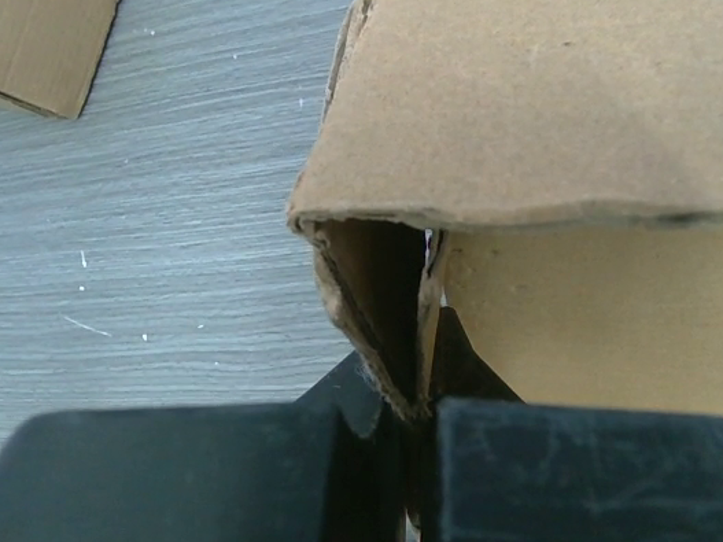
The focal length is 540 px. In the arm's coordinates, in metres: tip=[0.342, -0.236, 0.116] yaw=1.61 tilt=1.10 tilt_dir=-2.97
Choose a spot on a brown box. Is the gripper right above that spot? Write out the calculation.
Brown box: at (47, 4)
Spot straight below the gripper: (467, 334)
Gap right in the image ≈ -0.236 m
Gap up in the image ≈ 0.184 m
Image right, in the arm's axes = (cos(yaw), sin(yaw)) = (cos(1.61), sin(1.61)) = (-0.039, 0.999)
Image up, in the arm's axes = (-sin(yaw), cos(yaw)) = (-0.999, -0.039)
Move = gap right × image right + gap up × image up = -0.236 × (-0.039, 0.999) + 0.184 × (-0.999, -0.039) = (-0.175, -0.243) m
New position = tip + move = (0.342, -0.236) + (-0.175, -0.243) = (0.167, -0.479) m
Distance to move = √((-0.175)² + (-0.243)²) = 0.299 m
Lined up (within 0.02 m)? 0.299 ≥ 0.02, so no
